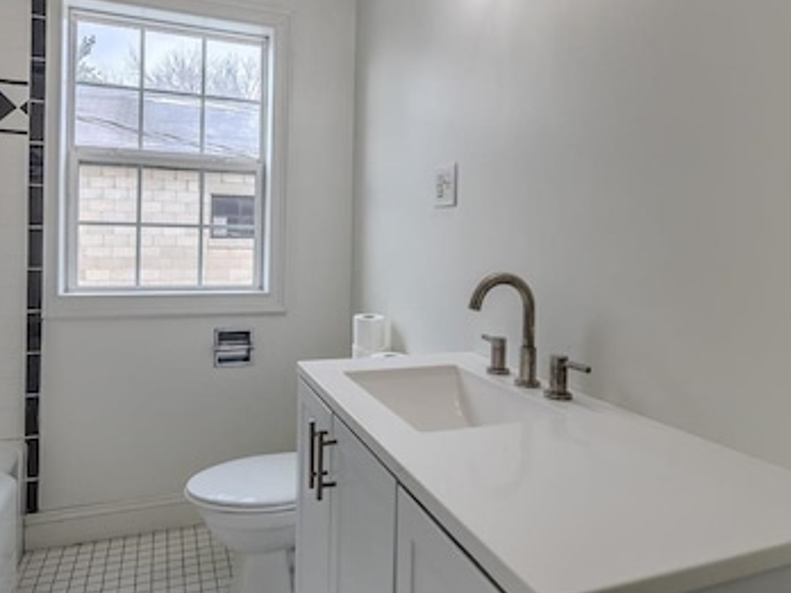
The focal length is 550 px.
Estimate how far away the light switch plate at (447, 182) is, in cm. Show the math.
Endpoints: (448, 164), (448, 208)
True span ≈ 13.5 cm
Span in the image = 208 - 164 = 44 px
Depth = focal length × true span / span in the image = 550 × 13.5 / 44 = 168.8 cm
